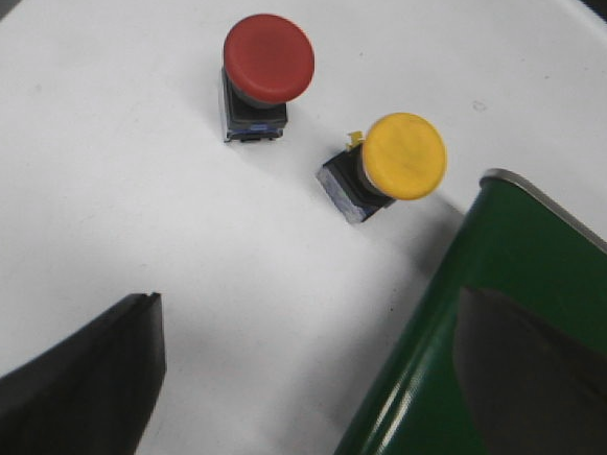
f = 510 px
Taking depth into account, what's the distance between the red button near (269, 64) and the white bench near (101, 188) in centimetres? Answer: 11.0 cm.
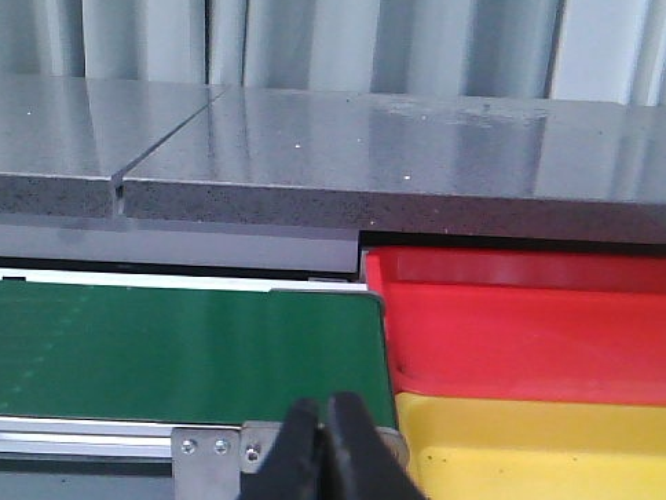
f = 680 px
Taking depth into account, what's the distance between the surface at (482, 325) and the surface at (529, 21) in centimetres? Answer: 80.0 cm.
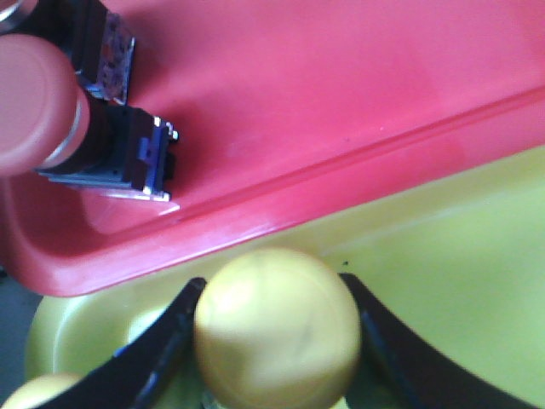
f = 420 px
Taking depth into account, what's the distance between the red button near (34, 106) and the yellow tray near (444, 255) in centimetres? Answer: 14.8 cm.
